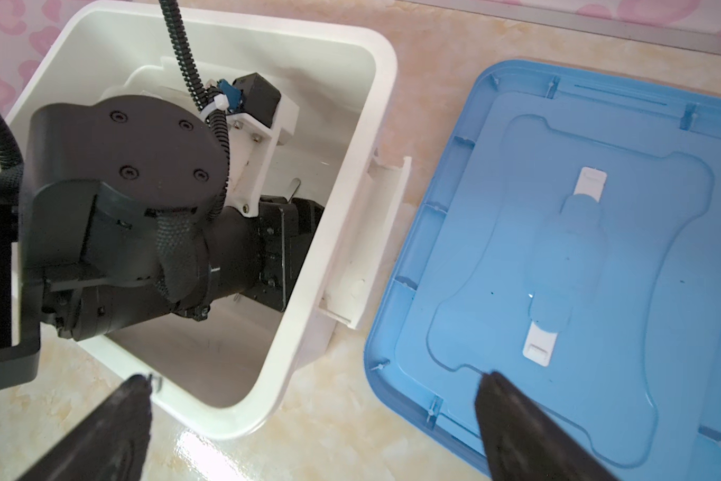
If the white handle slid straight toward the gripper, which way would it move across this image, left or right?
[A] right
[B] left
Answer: B
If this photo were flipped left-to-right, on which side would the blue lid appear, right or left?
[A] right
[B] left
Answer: B
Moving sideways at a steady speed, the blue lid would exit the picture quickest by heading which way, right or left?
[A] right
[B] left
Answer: A
